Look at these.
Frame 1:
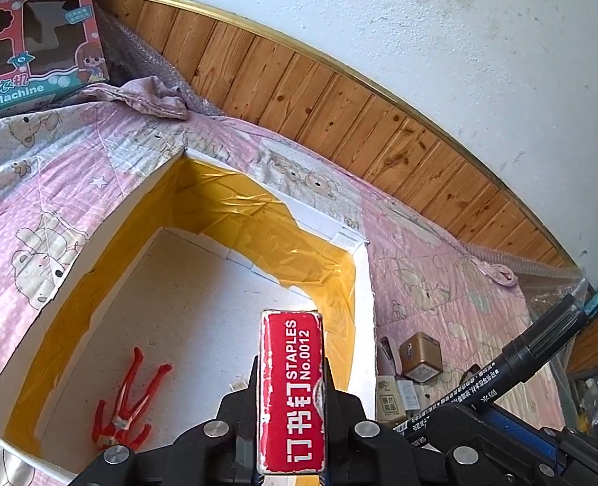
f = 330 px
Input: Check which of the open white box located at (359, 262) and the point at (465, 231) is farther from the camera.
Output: The point at (465, 231) is the more distant one.
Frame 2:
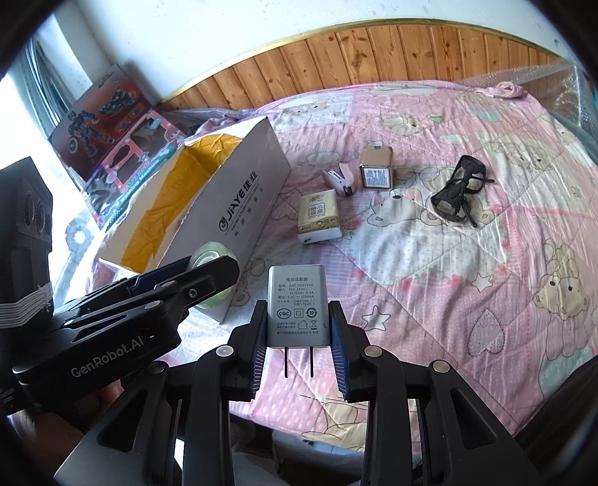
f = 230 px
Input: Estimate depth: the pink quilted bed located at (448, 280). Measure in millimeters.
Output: Roughly 210 mm.
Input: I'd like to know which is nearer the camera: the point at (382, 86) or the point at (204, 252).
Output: The point at (204, 252) is closer.
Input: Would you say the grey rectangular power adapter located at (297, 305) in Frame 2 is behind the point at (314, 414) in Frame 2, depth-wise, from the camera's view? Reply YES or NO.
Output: NO.
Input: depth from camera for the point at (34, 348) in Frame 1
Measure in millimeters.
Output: It's about 139 mm away.
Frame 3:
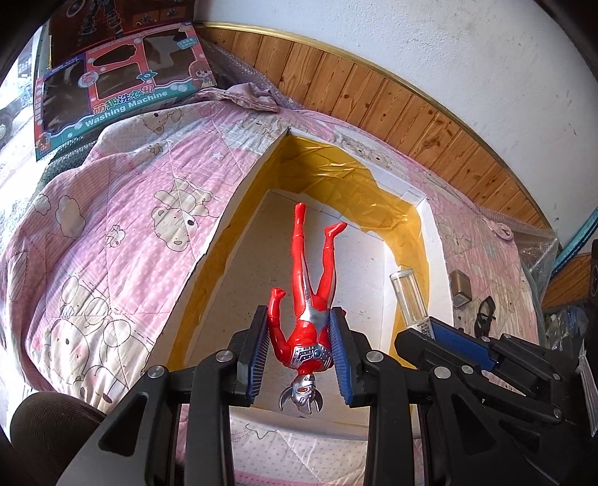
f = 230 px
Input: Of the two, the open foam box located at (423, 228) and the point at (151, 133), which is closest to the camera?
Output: The open foam box located at (423, 228) sits closer.
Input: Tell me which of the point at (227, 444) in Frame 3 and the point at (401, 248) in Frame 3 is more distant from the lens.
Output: It would be the point at (401, 248) in Frame 3.
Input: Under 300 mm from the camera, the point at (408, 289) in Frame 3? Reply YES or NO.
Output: YES.
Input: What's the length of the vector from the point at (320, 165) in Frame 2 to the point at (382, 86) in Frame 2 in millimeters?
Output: Approximately 424 mm.
